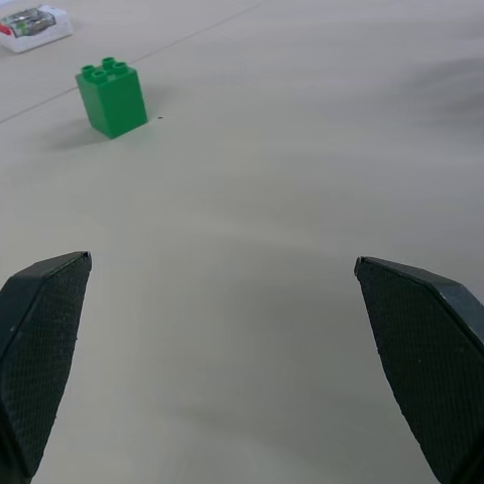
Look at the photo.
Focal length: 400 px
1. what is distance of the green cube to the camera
Around 10.5 inches.
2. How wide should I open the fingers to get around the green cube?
About 1.7 inches.
